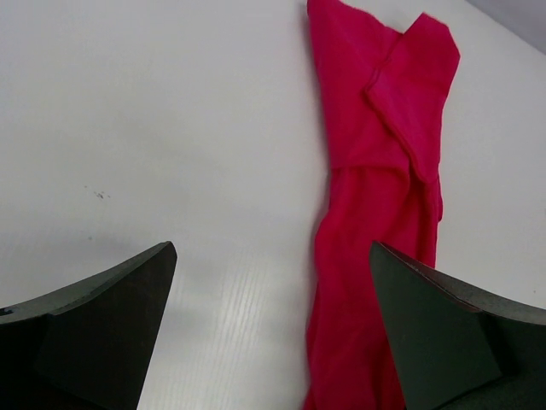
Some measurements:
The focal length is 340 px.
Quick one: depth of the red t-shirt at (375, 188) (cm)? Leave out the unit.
32.1

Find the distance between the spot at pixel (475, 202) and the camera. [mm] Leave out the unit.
413

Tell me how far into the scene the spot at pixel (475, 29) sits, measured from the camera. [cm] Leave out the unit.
48.9

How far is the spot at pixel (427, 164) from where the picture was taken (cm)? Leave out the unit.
34.4

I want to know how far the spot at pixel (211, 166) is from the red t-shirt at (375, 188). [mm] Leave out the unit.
156

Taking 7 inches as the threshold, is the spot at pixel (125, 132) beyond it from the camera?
Yes

